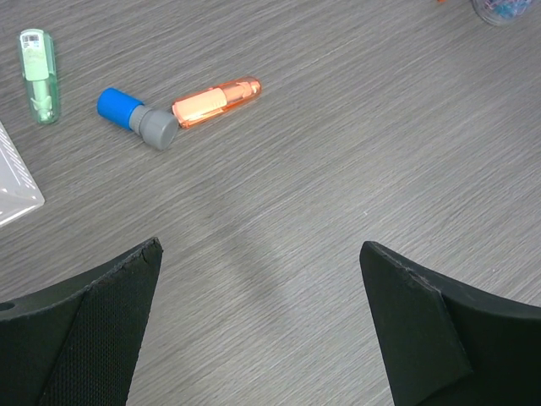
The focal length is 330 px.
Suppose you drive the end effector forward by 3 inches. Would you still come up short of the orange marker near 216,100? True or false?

true

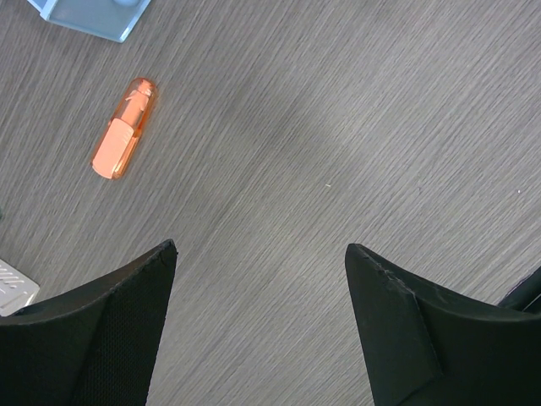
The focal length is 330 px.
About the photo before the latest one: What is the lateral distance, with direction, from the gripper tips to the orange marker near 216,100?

1.8 inches left

